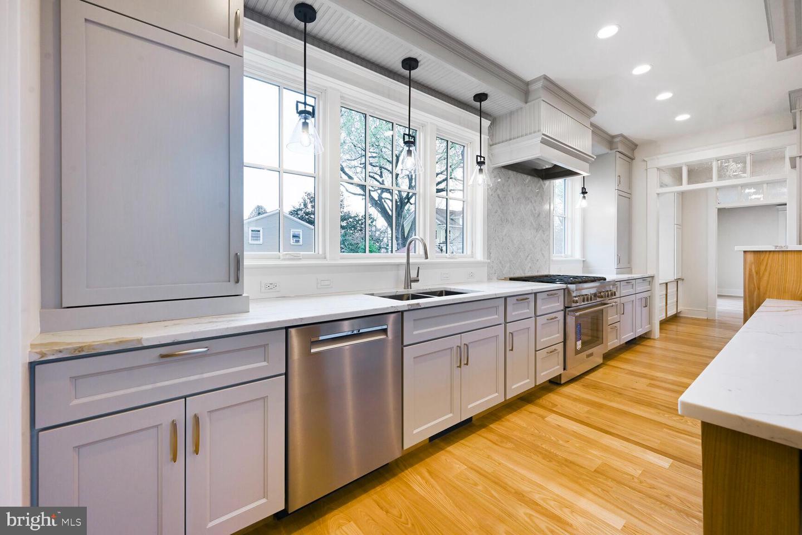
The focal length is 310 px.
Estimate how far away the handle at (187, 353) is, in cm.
106.4
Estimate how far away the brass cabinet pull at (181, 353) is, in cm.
106.4
